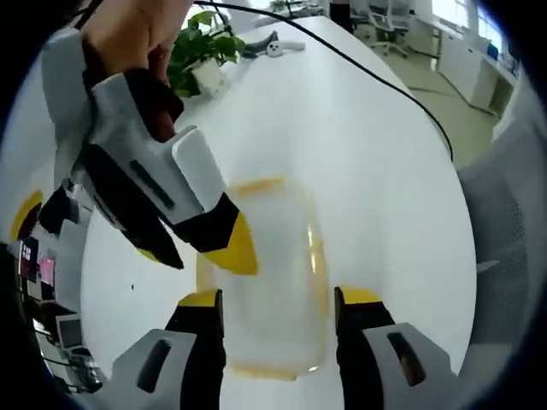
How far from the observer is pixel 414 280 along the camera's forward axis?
5.92 inches

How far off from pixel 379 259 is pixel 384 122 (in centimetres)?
22.1

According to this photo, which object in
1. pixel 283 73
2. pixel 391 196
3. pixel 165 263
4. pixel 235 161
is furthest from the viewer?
pixel 283 73

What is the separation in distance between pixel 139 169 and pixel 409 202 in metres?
0.257

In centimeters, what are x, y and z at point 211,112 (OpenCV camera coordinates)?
(-17.3, -24.1, 40.5)

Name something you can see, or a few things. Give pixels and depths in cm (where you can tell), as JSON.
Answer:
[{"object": "white table", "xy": [376, 171], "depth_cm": 21.7}, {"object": "potted plant", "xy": [202, 52]}, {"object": "chair", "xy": [505, 221]}, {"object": "clear plastic container", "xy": [273, 282]}, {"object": "black cable", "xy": [368, 73]}]

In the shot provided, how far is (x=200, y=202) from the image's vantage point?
6.4cm

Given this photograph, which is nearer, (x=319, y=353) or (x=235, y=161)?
(x=319, y=353)

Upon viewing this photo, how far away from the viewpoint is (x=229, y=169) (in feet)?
0.961

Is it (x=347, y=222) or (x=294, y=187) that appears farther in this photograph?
(x=294, y=187)

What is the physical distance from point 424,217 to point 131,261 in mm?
530

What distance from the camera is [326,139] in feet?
0.857

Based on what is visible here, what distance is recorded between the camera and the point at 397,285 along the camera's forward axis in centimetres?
15.6

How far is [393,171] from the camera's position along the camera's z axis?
0.209m

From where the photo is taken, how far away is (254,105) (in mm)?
356

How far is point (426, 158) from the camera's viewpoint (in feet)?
0.652

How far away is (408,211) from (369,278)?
0.096m

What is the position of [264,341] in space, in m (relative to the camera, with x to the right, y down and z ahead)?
(-0.016, 0.162, 0.171)
